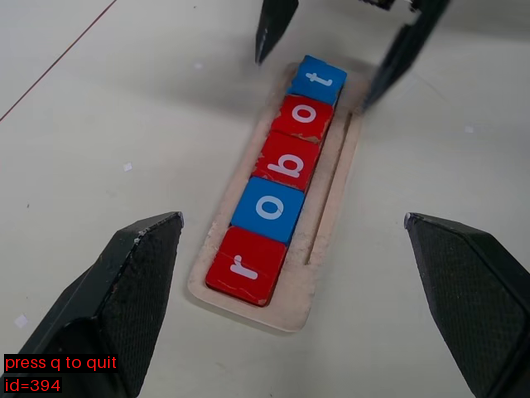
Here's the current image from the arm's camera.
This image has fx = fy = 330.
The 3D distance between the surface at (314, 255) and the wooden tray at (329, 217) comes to 0.023 m.
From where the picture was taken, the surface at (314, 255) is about 0.159 m away.
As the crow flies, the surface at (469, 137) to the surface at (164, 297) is 0.194 m.
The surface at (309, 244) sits 0.163 m from the camera.
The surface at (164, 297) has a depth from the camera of 0.084 m.
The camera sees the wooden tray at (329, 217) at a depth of 0.169 m.
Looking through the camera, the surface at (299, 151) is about 0.187 m away.
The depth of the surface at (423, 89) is 0.208 m.
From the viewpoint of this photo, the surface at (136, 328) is 0.068 m away.
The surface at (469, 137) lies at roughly 0.193 m from the camera.
